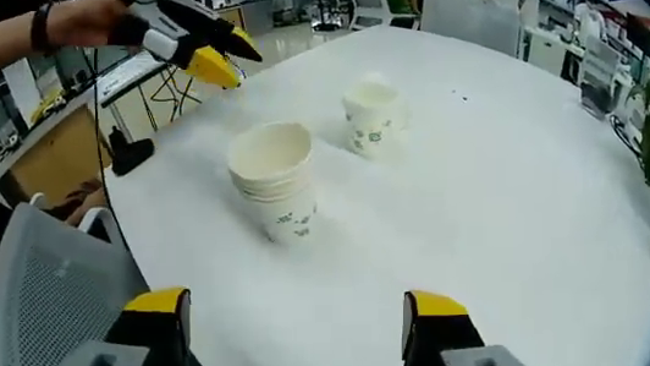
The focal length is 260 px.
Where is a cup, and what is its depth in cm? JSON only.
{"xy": [270, 154], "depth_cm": 23.3}
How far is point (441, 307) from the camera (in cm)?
7.8
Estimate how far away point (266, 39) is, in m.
3.916
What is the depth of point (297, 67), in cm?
66.1
